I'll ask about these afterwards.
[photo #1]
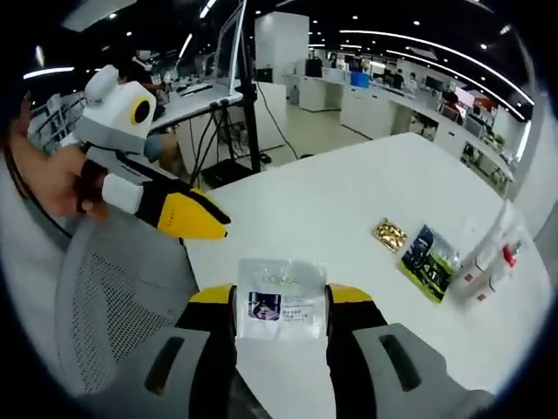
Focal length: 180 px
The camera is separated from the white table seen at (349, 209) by 355 mm.
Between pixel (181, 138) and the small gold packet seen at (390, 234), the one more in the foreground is the small gold packet seen at (390, 234).
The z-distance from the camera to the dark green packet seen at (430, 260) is 247 mm.
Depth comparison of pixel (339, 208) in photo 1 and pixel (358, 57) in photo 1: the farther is pixel (358, 57) in photo 1.
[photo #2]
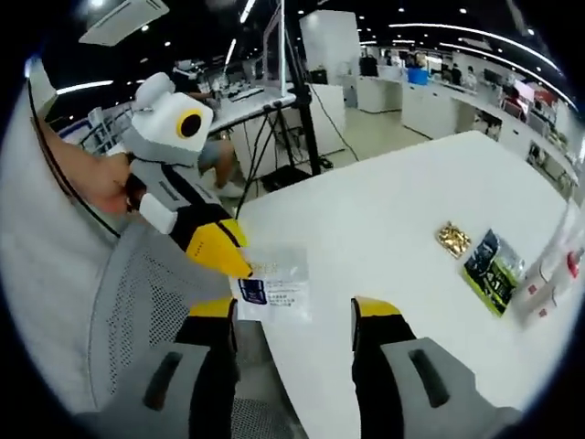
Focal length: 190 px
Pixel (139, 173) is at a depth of 113 mm.
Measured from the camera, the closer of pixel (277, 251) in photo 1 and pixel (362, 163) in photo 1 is pixel (277, 251) in photo 1.
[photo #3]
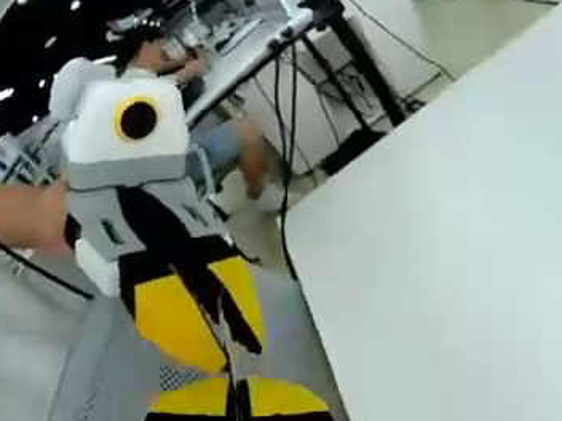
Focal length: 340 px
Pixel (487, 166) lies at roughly 294 mm from the camera.
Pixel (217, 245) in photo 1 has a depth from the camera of 296 mm.
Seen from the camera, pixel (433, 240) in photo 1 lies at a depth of 278 mm.
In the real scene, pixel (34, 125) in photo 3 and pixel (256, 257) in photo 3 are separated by 4764 mm, point to point.
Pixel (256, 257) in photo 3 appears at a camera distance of 1748 mm.
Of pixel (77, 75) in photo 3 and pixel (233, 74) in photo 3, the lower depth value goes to pixel (77, 75) in photo 3.
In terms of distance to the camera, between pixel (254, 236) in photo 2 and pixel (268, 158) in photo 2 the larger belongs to pixel (268, 158) in photo 2.
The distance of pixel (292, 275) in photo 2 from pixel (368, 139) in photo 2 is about 2558 mm.
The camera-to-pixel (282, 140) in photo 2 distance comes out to 1760 mm.
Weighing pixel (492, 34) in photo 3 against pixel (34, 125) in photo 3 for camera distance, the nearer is pixel (492, 34) in photo 3.
